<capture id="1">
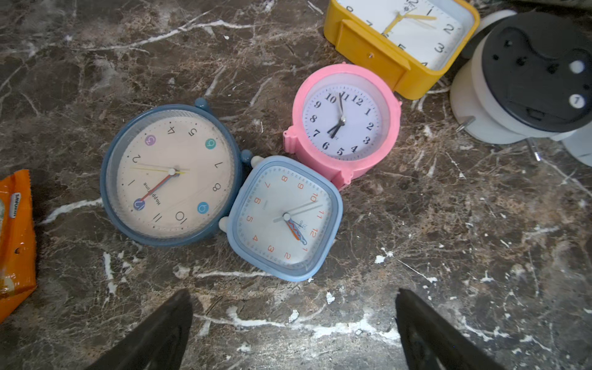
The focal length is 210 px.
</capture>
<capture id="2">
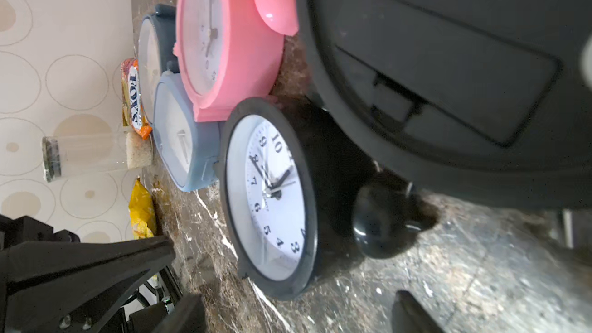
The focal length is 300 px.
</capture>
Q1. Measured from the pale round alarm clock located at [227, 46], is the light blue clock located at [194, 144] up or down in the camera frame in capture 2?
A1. down

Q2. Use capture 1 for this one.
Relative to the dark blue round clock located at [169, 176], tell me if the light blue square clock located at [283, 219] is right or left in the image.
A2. right

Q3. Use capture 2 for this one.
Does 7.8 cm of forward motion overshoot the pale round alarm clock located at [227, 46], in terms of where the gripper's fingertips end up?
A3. no

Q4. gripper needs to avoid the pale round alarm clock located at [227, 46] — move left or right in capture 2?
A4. right

